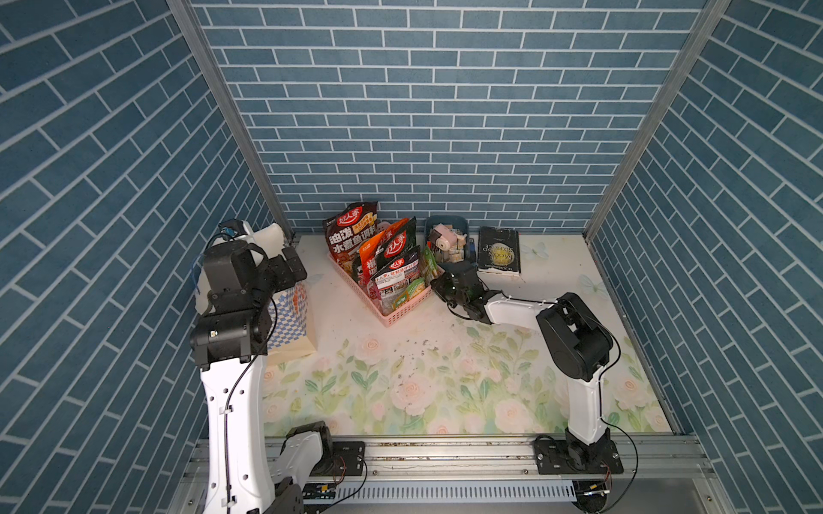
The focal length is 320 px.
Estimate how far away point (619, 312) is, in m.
1.09
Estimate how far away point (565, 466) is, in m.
0.74
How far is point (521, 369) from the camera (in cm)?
89.6
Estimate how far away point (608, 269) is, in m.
1.18
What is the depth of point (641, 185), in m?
0.99
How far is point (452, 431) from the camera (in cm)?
79.6
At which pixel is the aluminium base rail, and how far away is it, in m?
(635, 470), 0.694 m
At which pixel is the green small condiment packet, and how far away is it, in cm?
(412, 288), 93.2 cm
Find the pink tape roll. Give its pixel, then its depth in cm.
(447, 240), 111.3 cm
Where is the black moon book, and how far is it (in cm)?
(498, 248), 116.8 cm
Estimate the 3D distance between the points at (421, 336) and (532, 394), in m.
0.35
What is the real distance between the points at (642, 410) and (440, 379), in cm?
53.5
